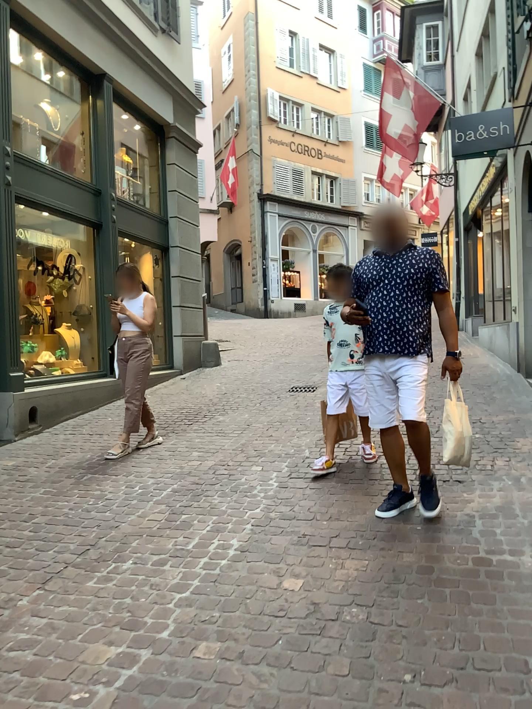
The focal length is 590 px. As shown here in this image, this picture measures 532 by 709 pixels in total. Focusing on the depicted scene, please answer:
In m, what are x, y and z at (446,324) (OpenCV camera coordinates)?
(0.99, -0.12, 3.23)

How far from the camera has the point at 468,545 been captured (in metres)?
2.80

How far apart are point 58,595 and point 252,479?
1.69 meters

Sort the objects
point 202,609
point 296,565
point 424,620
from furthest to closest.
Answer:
point 296,565 > point 202,609 > point 424,620

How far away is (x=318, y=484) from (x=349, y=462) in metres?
0.43

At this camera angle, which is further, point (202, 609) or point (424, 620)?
point (202, 609)

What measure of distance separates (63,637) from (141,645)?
32 cm

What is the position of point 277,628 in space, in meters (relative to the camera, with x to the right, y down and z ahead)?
(0.05, 1.07, 2.23)

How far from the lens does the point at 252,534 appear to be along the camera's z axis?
311 cm

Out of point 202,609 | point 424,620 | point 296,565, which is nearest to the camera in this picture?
point 424,620

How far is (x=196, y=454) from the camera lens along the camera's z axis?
188 inches

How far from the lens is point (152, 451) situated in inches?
194

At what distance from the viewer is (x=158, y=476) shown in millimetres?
4234

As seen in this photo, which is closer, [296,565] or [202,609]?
[202,609]

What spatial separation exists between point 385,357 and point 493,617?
1411 mm

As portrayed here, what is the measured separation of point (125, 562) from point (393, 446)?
1566 mm

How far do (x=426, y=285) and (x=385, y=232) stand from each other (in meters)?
0.39

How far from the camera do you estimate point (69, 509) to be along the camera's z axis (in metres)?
3.64

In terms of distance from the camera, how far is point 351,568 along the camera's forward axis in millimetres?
2662

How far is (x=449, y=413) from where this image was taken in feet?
10.0

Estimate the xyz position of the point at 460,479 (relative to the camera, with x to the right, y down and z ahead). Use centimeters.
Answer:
(124, 84, 376)

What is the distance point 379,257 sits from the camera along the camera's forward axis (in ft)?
11.0
